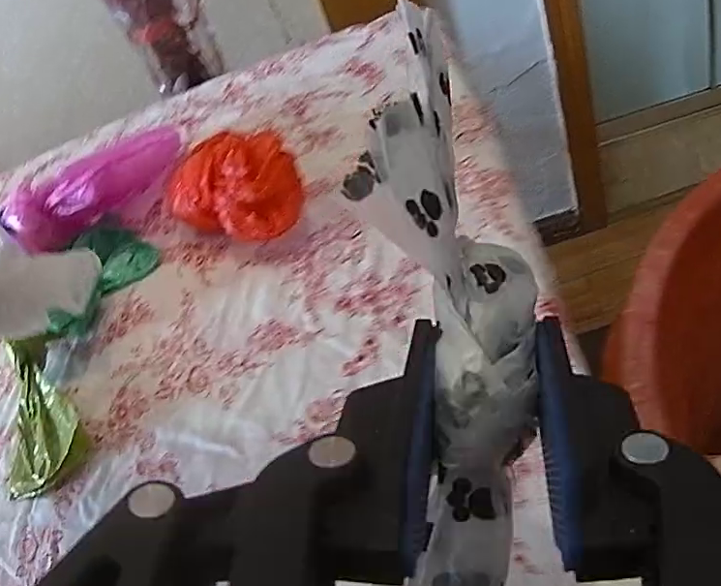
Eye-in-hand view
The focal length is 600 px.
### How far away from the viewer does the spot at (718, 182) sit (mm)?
255 millimeters.

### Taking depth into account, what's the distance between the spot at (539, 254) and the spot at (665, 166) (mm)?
1272 millimeters.

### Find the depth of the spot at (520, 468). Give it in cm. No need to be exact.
20 centimeters.

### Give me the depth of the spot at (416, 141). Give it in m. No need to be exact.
0.11 meters.

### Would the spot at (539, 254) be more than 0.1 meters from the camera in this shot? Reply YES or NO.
YES.

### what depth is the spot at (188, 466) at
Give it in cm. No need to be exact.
25 centimeters.

